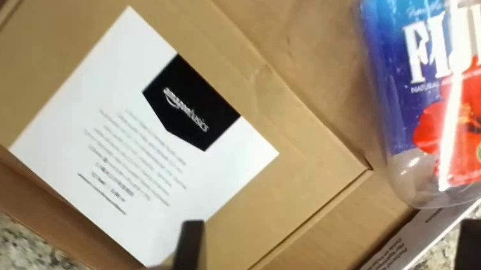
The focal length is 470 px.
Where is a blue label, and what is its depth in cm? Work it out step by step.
Location: (404, 16)
Edges: (373, 73), (448, 59)
Apparent size = √((448 − 373)² + (73 − 59)²) = 76 px
Actual size ≈ 4.0 cm
Distance from the camera = focal length × actual size / apparent size = 470 × 4.0 / 76 = 24.7 cm
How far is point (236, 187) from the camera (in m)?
0.293
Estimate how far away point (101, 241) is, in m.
0.333
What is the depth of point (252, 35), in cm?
29.1
